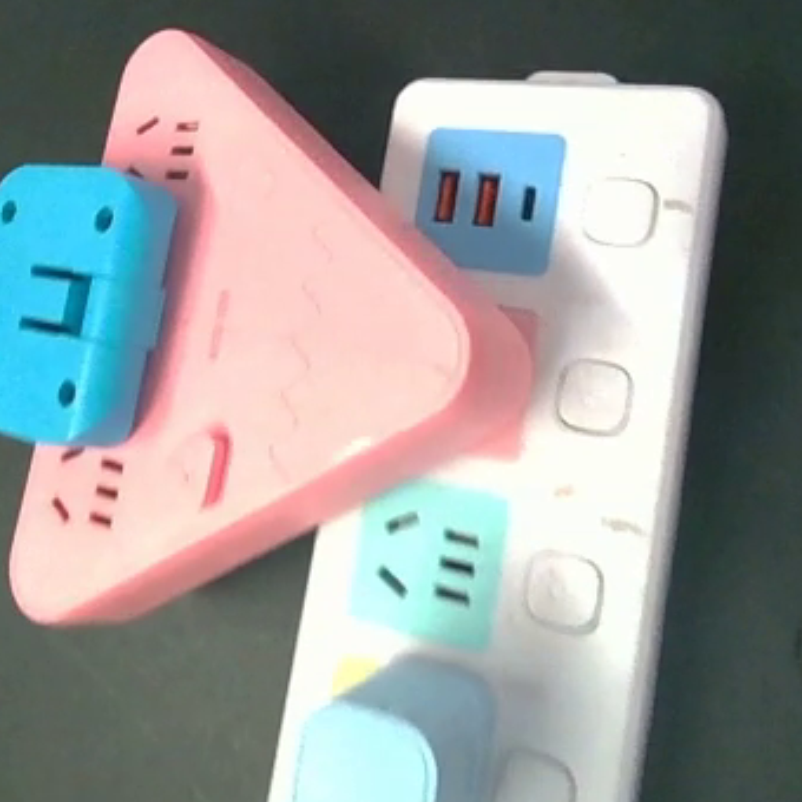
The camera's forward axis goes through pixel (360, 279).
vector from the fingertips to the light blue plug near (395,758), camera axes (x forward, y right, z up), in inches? 2.6, 0.1, -2.0
